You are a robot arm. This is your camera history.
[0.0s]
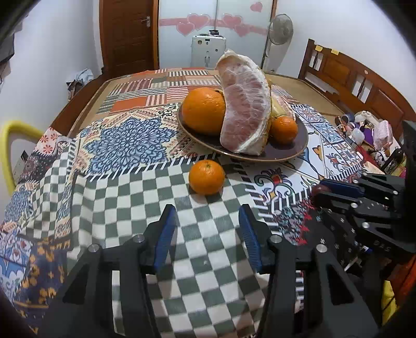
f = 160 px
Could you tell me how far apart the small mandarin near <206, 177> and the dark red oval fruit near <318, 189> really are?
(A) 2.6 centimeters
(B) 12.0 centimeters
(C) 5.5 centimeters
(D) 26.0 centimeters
(B)

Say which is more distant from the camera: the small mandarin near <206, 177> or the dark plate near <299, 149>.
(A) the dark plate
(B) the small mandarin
(A)

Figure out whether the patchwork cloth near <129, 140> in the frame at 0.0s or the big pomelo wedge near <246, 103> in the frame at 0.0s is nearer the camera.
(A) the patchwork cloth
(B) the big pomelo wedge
(B)

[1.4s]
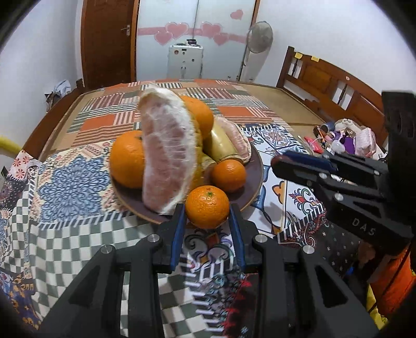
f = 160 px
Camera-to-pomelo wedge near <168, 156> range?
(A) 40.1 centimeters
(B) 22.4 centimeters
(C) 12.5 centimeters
(C)

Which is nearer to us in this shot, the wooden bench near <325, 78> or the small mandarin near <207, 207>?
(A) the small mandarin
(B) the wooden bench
(A)

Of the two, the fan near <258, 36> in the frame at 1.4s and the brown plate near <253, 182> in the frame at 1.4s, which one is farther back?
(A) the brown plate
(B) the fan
(B)

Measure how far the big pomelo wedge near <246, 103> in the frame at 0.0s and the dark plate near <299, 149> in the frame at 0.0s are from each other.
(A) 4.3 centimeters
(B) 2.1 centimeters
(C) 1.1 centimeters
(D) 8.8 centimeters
(D)

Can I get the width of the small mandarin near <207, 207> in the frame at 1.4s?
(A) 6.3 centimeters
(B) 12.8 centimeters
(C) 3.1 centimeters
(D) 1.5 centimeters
(C)

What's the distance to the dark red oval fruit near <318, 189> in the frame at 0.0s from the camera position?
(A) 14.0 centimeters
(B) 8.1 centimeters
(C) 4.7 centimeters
(A)

